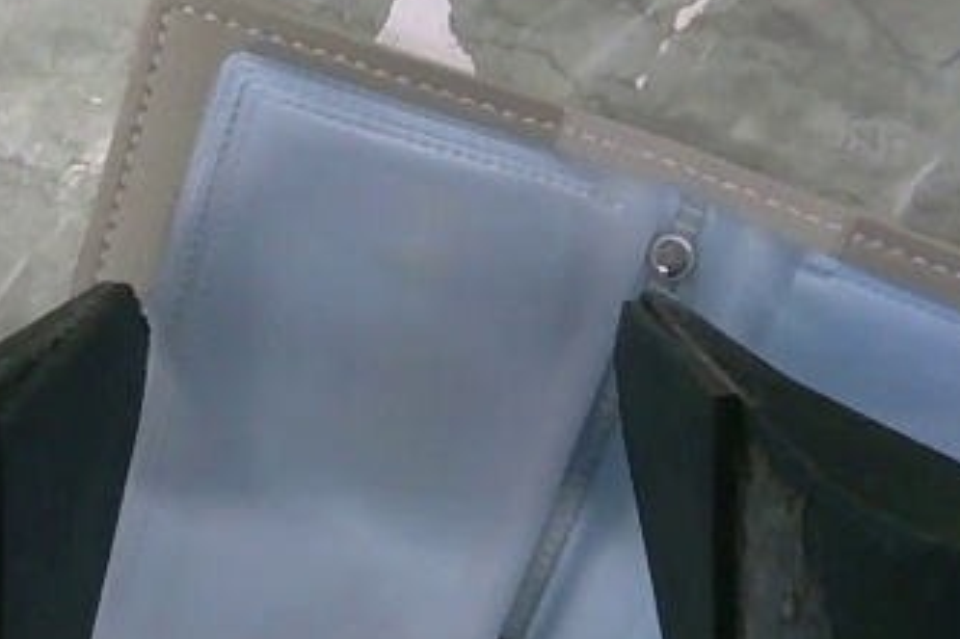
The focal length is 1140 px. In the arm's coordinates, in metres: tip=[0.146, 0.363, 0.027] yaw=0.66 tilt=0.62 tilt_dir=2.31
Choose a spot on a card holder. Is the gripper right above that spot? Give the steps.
Card holder: pixel (391, 287)
Going straight down, the gripper lands at: (408, 268)
Error right in the picture ≈ -0.002 m
Error up in the picture ≈ -0.003 m
Picture right, in the arm's axes = (cos(yaw), sin(yaw)) = (cos(0.66), sin(0.66)) = (0.790, 0.613)
Picture up, in the arm's axes = (-sin(yaw), cos(yaw)) = (-0.613, 0.790)
Move = error right × picture right + error up × picture up = -0.002 × (0.790, 0.613) + (-0.003) × (-0.613, 0.790) = (0.000, -0.004) m
New position = tip + move = (0.146, 0.363) + (0.000, -0.004) = (0.146, 0.359) m
Length of the move = √(0.000² + (-0.004)²) = 0.004 m
Lined up (within 0.02 m)? 0.004 < 0.02, so yes
